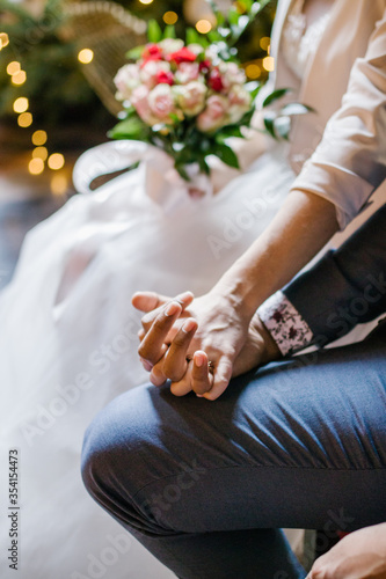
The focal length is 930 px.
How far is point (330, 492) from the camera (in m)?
1.03
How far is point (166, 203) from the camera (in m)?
1.57
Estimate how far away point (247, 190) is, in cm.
159.5
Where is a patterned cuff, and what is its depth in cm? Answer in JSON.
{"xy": [284, 323], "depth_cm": 116.9}
